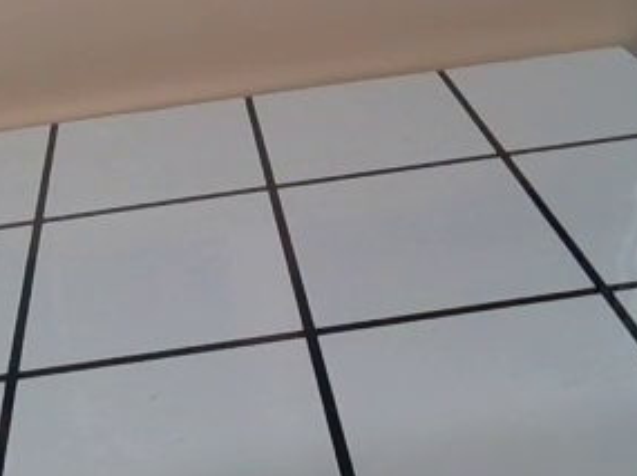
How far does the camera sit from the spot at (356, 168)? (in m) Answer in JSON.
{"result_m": 0.386}
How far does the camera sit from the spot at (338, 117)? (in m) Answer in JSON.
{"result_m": 0.430}
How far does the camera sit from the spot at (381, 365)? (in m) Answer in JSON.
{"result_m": 0.278}
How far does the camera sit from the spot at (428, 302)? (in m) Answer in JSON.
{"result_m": 0.304}
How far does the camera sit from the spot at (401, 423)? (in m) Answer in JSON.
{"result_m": 0.256}
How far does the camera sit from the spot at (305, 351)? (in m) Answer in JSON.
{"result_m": 0.286}
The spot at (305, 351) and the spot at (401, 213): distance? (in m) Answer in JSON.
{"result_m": 0.089}
